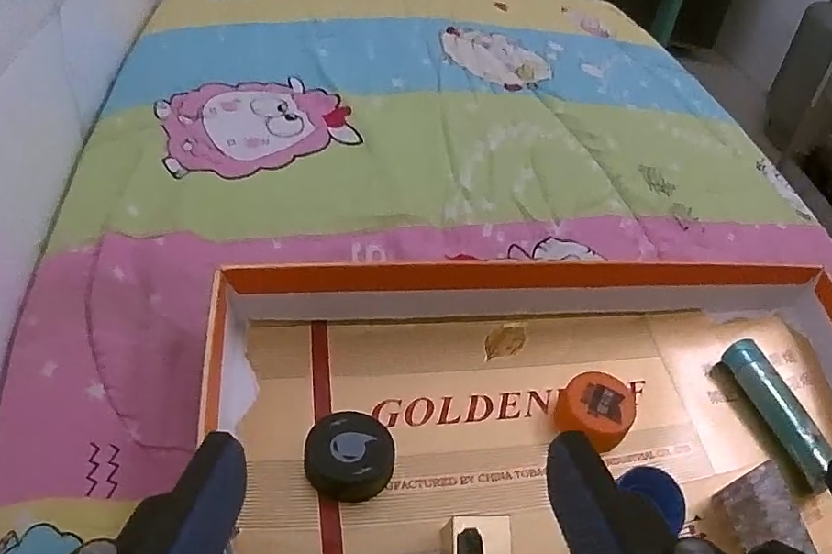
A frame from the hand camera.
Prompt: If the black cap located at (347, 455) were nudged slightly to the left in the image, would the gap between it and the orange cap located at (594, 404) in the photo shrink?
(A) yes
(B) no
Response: (B) no

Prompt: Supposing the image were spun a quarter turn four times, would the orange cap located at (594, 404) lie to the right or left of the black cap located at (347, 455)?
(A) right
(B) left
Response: (A) right

